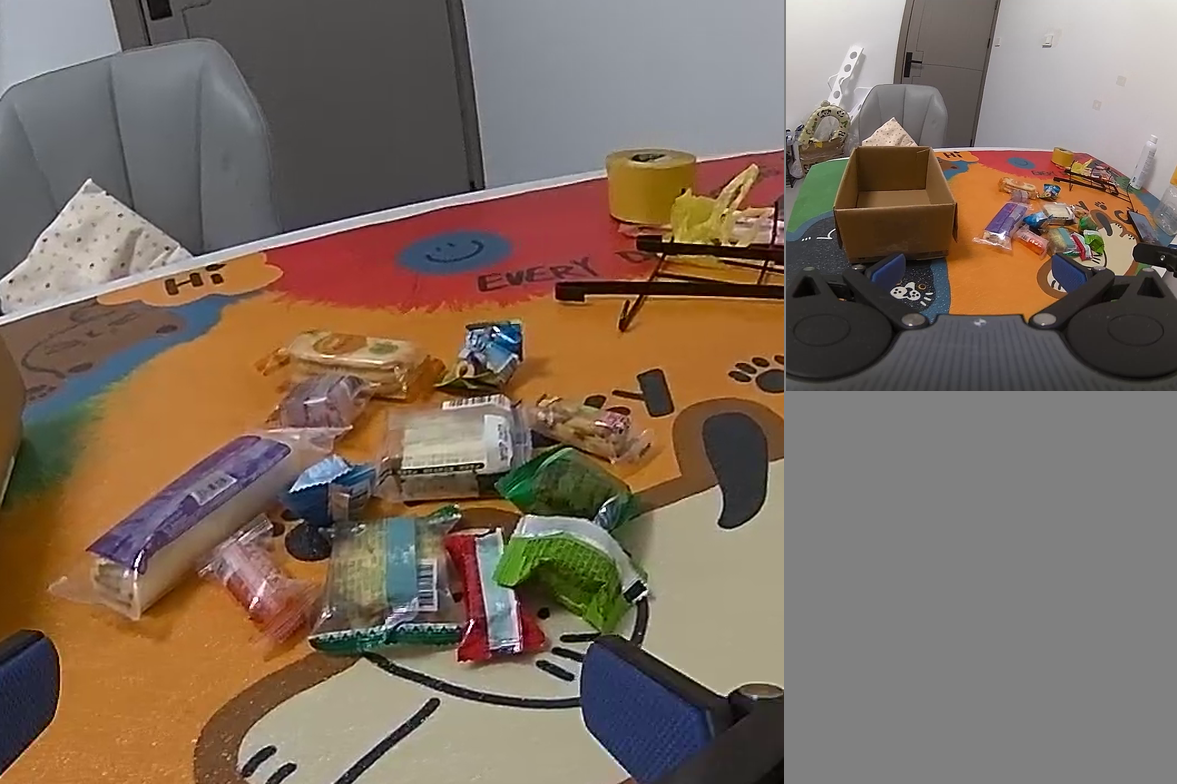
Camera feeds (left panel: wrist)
Input: Width across the long purple pack seen at [198, 515], please.
A) 14.0in
B) 1.5in
C) 3.2in
D) 6.7in
Output: B) 1.5in
Input: Sanity check: how long is the long purple pack seen at [198, 515] really?
A) 0.7in
B) 1.4in
C) 2.7in
D) 5.2in
Output: D) 5.2in
Input: How far off is the tape roll seen at [649, 181] from whoever took this picture?
A) 3.6in
B) 24.3in
C) 12.9in
D) 6.8in
Output: B) 24.3in
